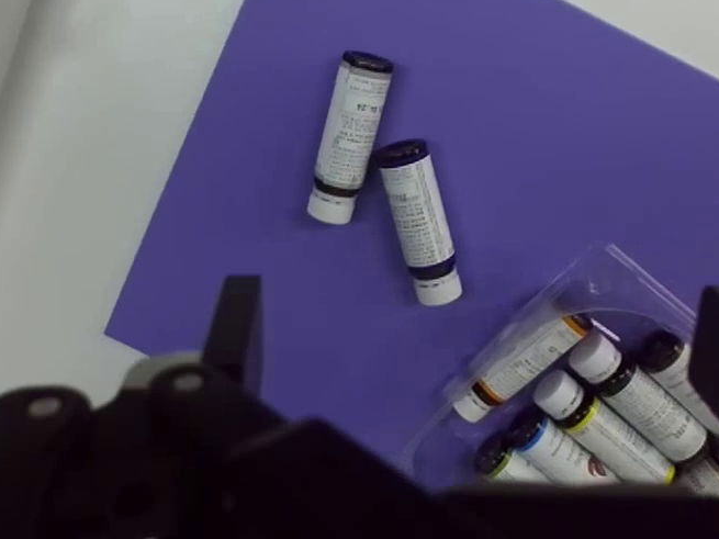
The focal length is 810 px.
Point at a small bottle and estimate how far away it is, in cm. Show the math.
Position in the image: (402, 160)
Edge pixels: (398, 141), (446, 303)
Apparent size = √((446 - 398)² + (303 - 141)²) = 169 px
Real size ≈ 8.1 cm
Distance = focal length × real size / apparent size = 810 × 8.1 / 169 = 38.8 cm
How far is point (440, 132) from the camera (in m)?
0.381
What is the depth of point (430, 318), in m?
0.412
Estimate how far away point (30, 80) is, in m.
0.397
